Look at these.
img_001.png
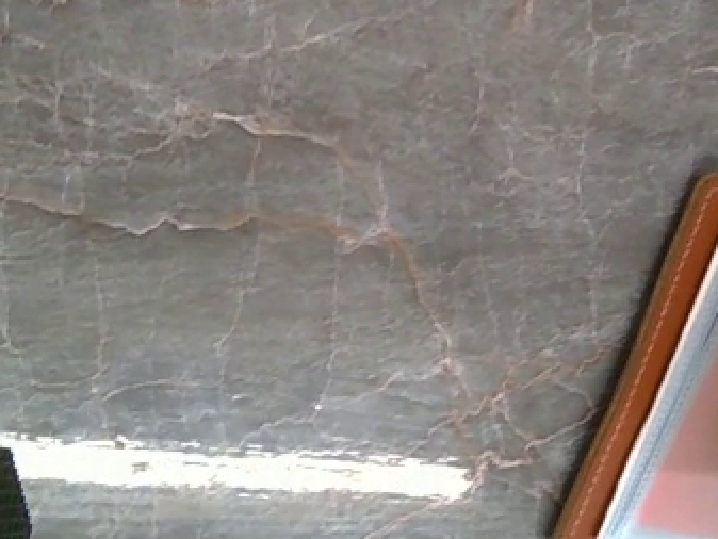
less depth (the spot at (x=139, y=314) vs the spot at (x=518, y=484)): the spot at (x=139, y=314)
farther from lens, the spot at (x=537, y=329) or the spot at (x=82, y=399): the spot at (x=537, y=329)
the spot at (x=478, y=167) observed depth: 17.5 centimetres
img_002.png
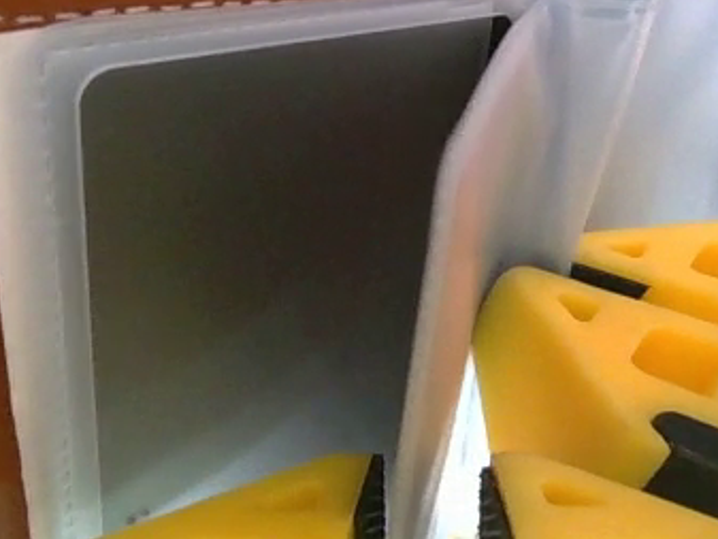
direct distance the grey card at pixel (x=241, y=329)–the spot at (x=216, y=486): 2.4 centimetres
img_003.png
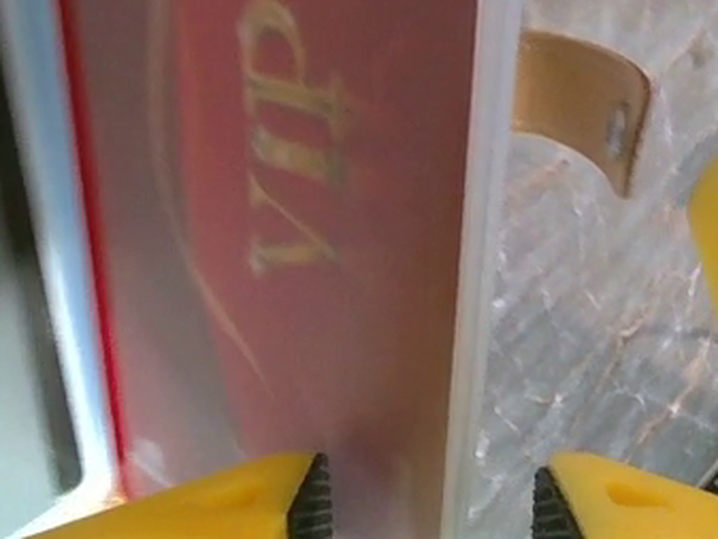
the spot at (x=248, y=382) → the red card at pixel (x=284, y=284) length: 1.6 centimetres
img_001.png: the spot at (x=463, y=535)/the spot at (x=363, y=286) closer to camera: the spot at (x=363, y=286)
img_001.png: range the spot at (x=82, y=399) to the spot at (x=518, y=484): 10.4 centimetres
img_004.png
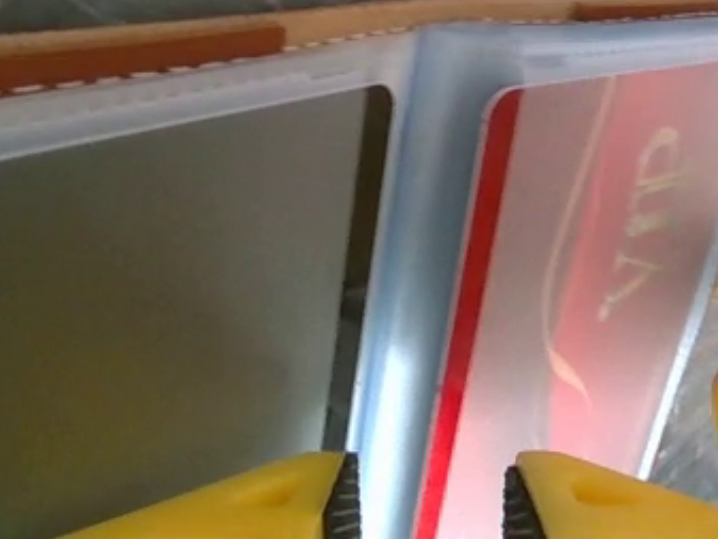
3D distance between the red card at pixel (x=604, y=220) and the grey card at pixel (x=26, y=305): 7.0 centimetres
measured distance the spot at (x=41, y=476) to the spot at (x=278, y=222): 3.1 centimetres
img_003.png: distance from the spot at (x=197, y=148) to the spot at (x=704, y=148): 21.3 centimetres
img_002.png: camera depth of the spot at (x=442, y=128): 10.6 centimetres
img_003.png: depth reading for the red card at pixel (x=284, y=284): 9.1 centimetres
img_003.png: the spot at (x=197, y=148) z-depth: 9.0 centimetres
